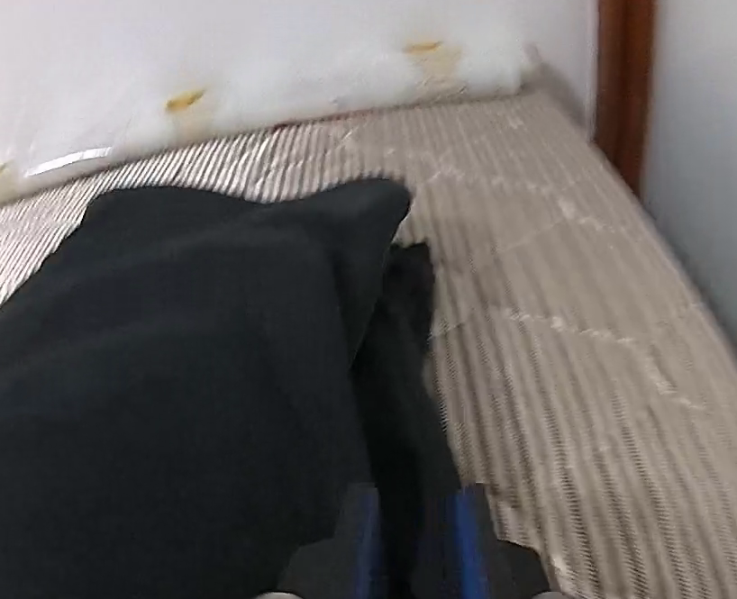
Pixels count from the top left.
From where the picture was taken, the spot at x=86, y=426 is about 16.3 cm away.
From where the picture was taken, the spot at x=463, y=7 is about 53.9 cm away.
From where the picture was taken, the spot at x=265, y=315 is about 20.7 cm away.
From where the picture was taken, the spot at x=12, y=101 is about 54.9 cm away.
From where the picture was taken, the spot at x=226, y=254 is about 24.6 cm away.
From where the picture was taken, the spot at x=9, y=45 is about 50.9 cm away.
